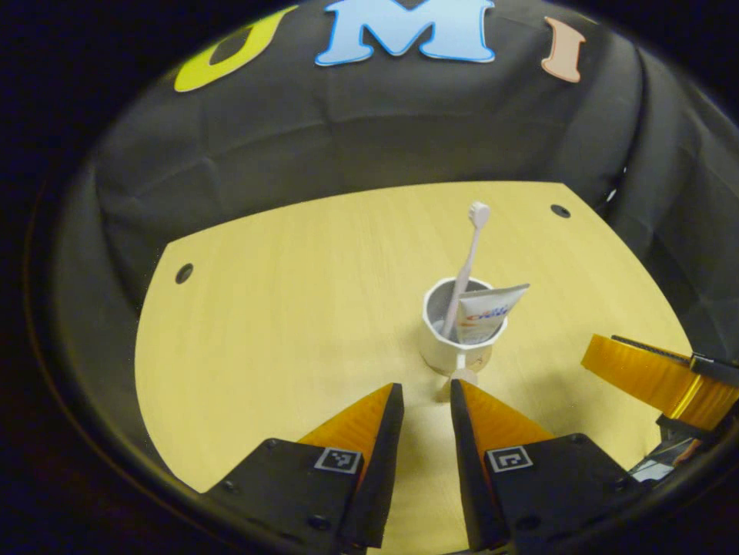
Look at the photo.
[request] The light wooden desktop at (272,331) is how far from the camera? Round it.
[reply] 32 centimeters
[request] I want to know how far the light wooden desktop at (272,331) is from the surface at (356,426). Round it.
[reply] 26 centimeters
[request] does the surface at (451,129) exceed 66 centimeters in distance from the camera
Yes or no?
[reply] no
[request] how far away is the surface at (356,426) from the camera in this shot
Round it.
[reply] 9 centimeters
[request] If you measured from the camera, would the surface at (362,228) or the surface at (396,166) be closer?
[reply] the surface at (362,228)
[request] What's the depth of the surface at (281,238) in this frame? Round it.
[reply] 45 centimeters
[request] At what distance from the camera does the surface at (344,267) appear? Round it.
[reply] 38 centimeters
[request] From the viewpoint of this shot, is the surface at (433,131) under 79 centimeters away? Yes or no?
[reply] yes
